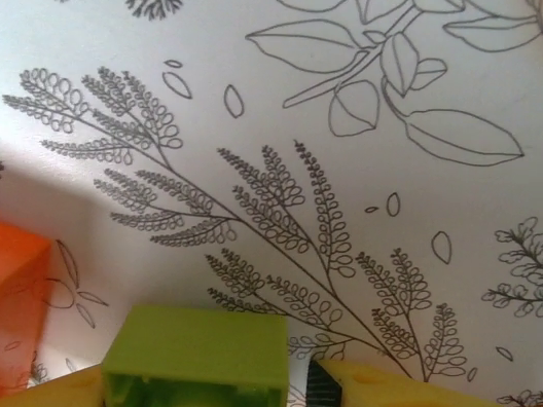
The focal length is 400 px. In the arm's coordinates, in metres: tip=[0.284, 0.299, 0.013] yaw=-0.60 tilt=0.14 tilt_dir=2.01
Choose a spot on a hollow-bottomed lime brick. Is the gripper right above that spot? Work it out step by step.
Hollow-bottomed lime brick: at (195, 355)
Going straight down, the gripper lands at: (224, 378)
Error right in the picture ≈ -0.004 m
Error up in the picture ≈ 0.019 m
Picture right, in the arm's axes = (cos(yaw), sin(yaw)) = (cos(-0.60), sin(-0.60)) = (0.825, -0.565)
Picture up, in the arm's axes = (-sin(yaw), cos(yaw)) = (0.565, 0.825)
Move = error right * picture right + error up * picture up = -0.004 * (0.825, -0.565) + 0.019 * (0.565, 0.825) = (0.007, 0.018) m
Goal = tip + move = (0.284, 0.299) + (0.007, 0.018) = (0.291, 0.317) m
Length of the move = sqrt(0.007^2 + 0.018^2) = 0.019 m
Lined up (within 0.02 m)? 0.019 < 0.02, so yes
